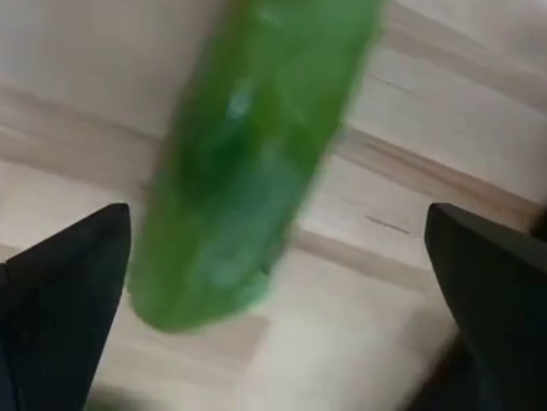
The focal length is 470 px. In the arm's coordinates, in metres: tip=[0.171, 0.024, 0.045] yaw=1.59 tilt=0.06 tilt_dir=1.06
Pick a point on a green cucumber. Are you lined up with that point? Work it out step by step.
Green cucumber: pixel (262, 138)
Spot straight below the gripper: (278, 180)
Gap right in the image ≈ -0.005 m
Gap up in the image ≈ 0.013 m
Image right, in the arm's axes = (cos(yaw), sin(yaw)) = (cos(1.59), sin(1.59)) = (-0.019, 1.000)
Image up, in the arm's axes = (-sin(yaw), cos(yaw)) = (-1.000, -0.019)
Move = gap right × image right + gap up × image up = -0.005 × (-0.019, 1.000) + 0.013 × (-1.000, -0.019) = (-0.013, -0.005) m
Target = tip + move = (0.171, 0.024) + (-0.013, -0.005) = (0.158, 0.019) m
Distance to move = √((-0.013)² + (-0.005)²) = 0.014 m
Lined up (within 0.02 m)? 0.014 < 0.02, so yes
